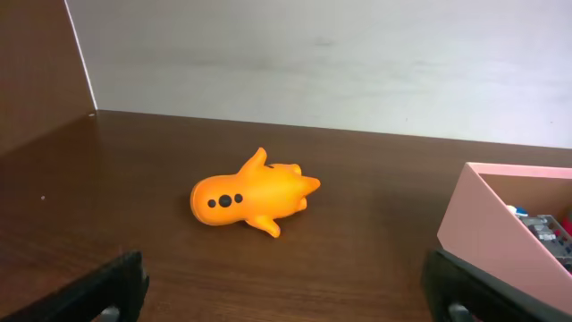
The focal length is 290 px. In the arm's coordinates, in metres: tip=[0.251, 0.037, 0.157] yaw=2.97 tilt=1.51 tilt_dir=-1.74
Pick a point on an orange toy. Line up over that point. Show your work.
Orange toy: at (256, 196)
Spot straight below the gripper: below the image
Gap right in the image ≈ -0.030 m
Gap up in the image ≈ 0.196 m
Image right, in the arm's axes = (cos(yaw), sin(yaw)) = (cos(2.97), sin(2.97)) = (-0.985, 0.171)
Image up, in the arm's axes = (-sin(yaw), cos(yaw)) = (-0.171, -0.985)
Move = gap right · image right + gap up · image up = -0.030 · (-0.985, 0.171) + 0.196 · (-0.171, -0.985) = (-0.004, -0.198) m
Target = tip + move = (0.251, 0.037) + (-0.004, -0.198) = (0.247, -0.161) m
Distance to move = √((-0.004)² + (-0.198)²) = 0.198 m
Lined up before the move (within 0.02 m)? 0.198 ≥ 0.02, so no
